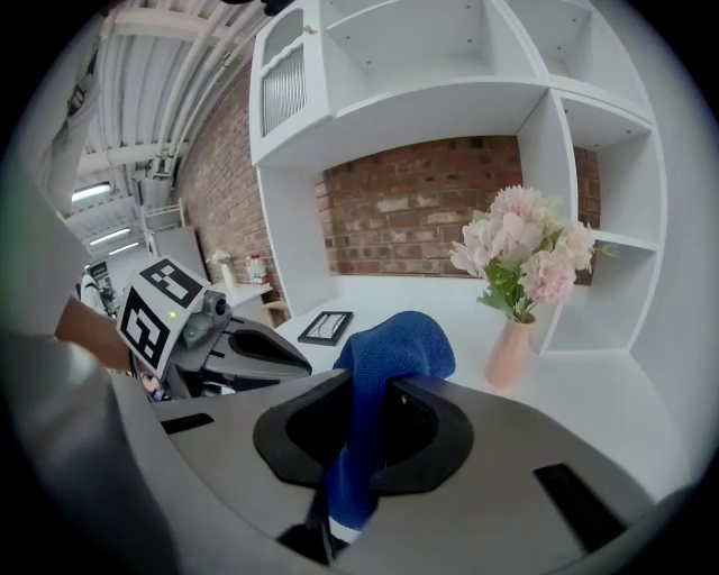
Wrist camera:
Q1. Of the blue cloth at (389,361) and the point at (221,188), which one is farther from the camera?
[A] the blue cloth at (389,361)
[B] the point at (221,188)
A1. [B]

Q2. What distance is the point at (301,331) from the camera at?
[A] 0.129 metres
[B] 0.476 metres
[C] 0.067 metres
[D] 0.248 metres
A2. [B]

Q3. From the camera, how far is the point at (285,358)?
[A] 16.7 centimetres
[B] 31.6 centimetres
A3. [A]

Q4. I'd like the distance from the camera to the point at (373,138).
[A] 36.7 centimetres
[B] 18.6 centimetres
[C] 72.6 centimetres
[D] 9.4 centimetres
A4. [A]

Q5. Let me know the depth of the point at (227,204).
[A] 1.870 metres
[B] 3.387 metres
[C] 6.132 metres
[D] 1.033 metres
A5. [D]

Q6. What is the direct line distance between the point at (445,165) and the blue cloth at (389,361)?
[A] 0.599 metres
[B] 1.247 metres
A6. [A]

